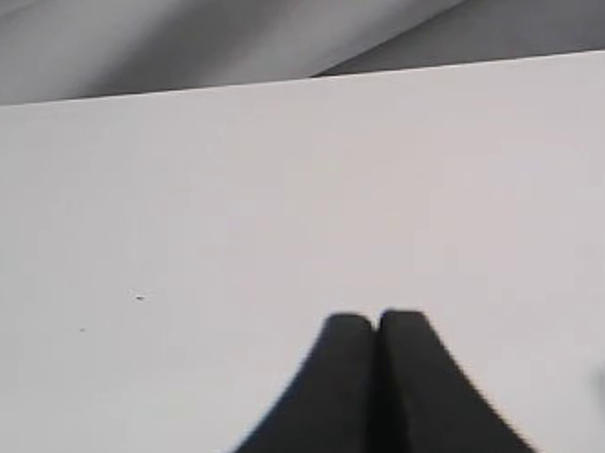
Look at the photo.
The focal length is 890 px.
Prompt: The point at (51,35) or the point at (278,187), farther from camera?
Response: the point at (51,35)

Prompt: Is the point at (413,332) or is the point at (178,424) the farther one from the camera?
Response: the point at (178,424)

Prompt: In this picture, how far from the camera is the point at (205,24), in cm?
Response: 78.0 cm

Prompt: Where along the depth axis is the point at (276,53), counting from the camera, in cm?
Response: 81.4 cm

Prompt: Find the distance between the point at (276,53) and the point at (205,24). Give it in cm.
Response: 7.2 cm

Prompt: depth of the point at (529,192)
Give it in cm.
Response: 50.9 cm

Prompt: how far is the point at (278,187) from the point at (51,35) in real life
Give it in cm.
Response: 32.6 cm

